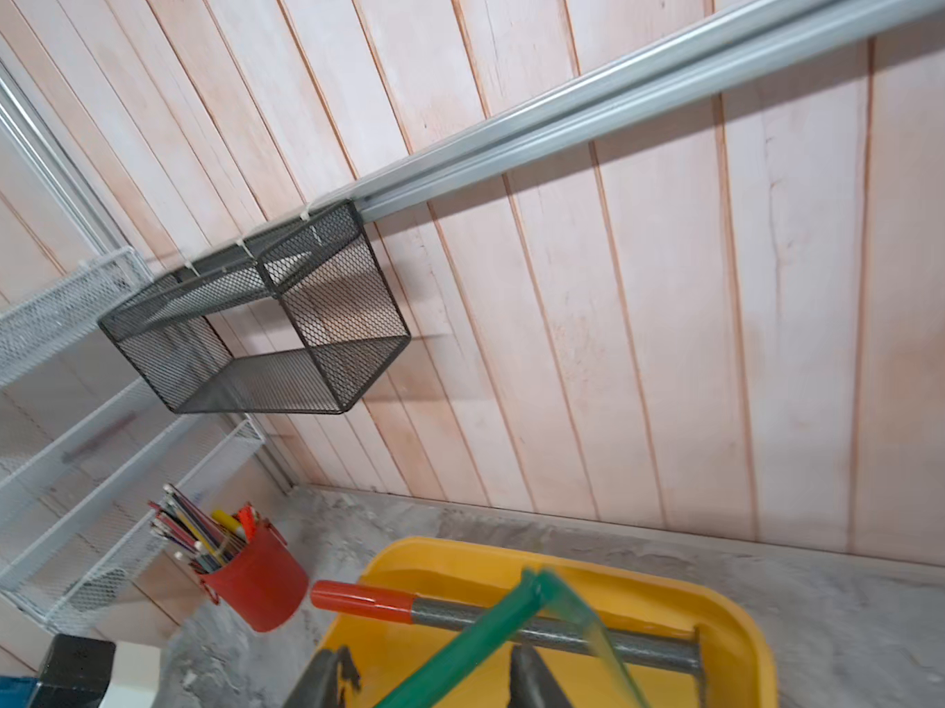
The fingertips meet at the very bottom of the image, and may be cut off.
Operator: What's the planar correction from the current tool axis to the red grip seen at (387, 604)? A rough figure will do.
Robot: To line the gripper up with the red grip seen at (387, 604) in its own frame, it should move 4 centimetres left and 25 centimetres down.
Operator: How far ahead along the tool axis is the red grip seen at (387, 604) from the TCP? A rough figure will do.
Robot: Looks like 25 centimetres.
